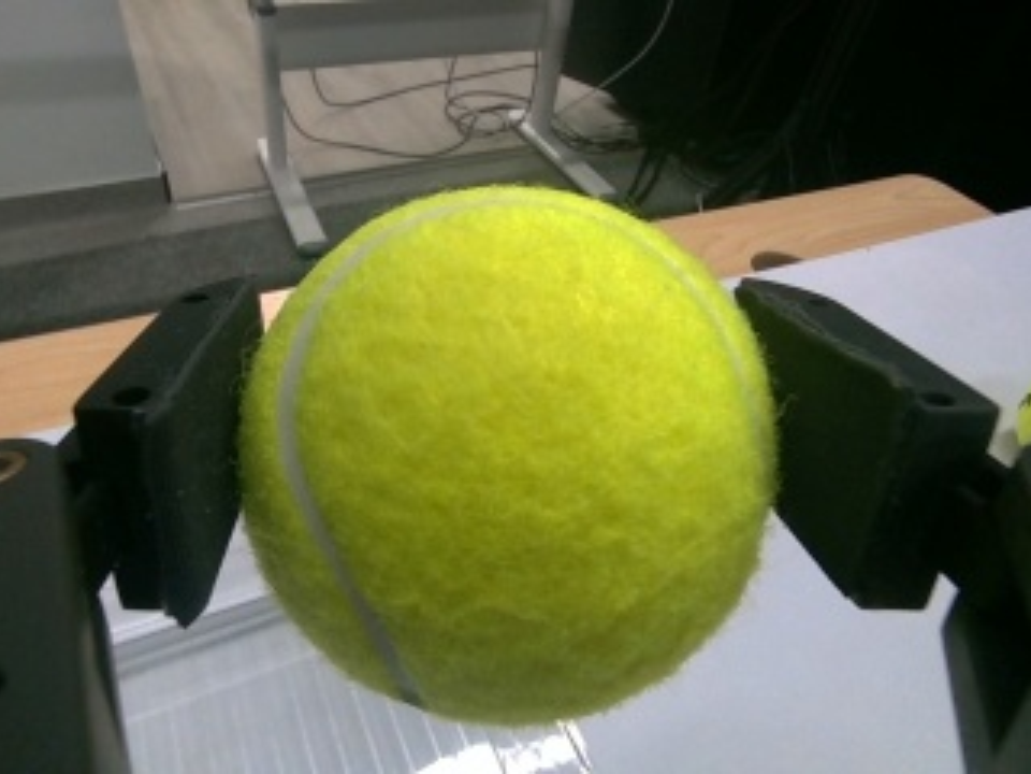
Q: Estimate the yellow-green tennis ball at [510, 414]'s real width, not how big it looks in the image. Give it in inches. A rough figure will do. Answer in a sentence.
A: A gripper closing on the yellow-green tennis ball at [510, 414] needs an opening of about 3 inches.
